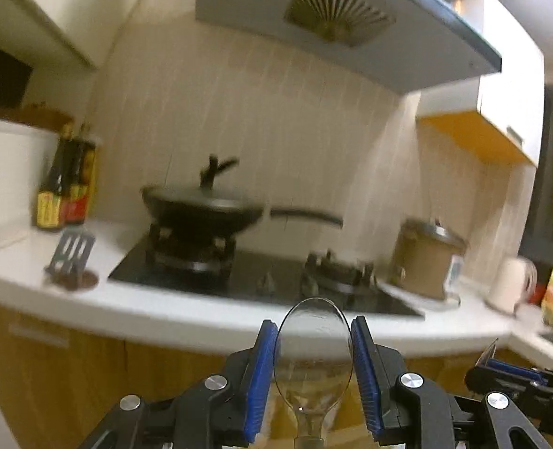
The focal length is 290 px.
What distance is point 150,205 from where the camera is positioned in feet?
1.95

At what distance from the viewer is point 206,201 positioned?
0.57 m

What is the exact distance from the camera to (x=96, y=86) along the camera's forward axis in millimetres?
776

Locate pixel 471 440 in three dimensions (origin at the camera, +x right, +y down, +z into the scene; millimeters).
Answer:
(51, 58, 48)

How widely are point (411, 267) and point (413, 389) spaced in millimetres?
900

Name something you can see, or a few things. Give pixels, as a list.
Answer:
- spoon (313,359)

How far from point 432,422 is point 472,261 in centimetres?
150.1

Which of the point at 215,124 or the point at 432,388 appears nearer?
the point at 432,388

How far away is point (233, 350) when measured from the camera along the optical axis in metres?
0.42

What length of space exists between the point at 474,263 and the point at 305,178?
3.152 ft

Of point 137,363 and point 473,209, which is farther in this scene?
point 473,209

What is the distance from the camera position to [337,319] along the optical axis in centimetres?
12.0

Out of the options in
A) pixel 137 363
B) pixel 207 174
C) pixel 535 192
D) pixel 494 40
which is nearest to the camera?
pixel 137 363

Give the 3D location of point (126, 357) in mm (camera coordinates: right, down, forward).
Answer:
(-257, 209, 396)

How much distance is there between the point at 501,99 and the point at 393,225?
0.72 m

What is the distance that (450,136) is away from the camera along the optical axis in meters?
1.13

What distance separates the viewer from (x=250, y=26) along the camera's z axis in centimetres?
84.7

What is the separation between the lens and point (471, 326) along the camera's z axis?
0.65 m
